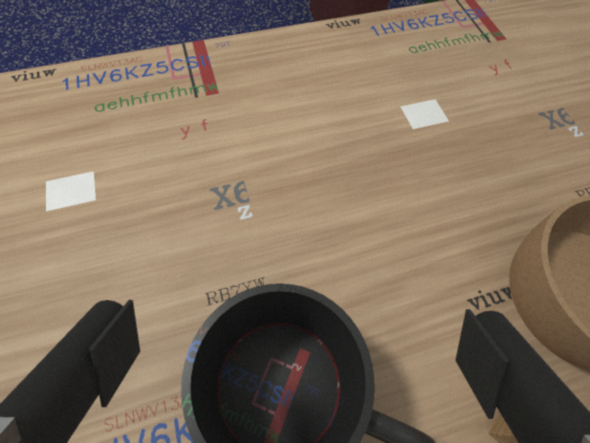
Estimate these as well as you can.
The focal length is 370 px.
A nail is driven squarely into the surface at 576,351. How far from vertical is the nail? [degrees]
85°
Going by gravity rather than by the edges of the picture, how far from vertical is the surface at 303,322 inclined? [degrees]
3°
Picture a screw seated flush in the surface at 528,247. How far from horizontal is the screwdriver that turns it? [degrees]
3°
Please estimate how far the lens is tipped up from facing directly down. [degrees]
27°
